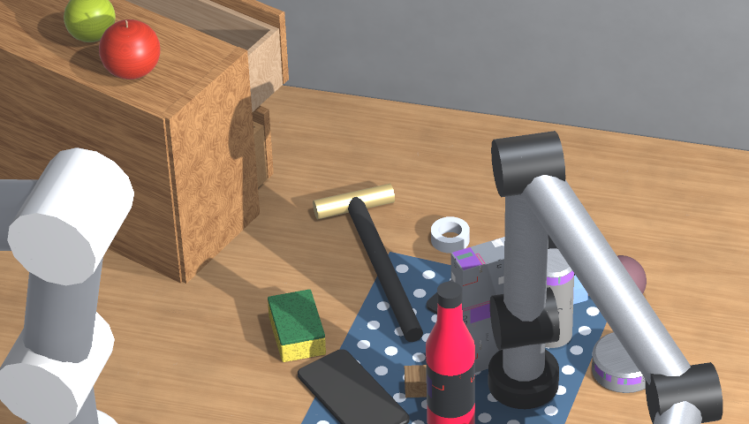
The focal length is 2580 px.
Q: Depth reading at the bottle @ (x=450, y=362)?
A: About 3.14 m from the camera.
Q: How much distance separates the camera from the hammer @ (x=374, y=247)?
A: Roughly 3.47 m from the viewpoint.
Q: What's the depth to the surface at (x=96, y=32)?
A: Looks like 3.36 m.
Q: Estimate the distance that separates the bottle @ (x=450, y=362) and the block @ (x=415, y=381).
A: Approximately 0.14 m.
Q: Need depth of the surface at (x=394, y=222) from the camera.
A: It's about 3.54 m away.
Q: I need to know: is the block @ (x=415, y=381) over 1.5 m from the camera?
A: Yep.
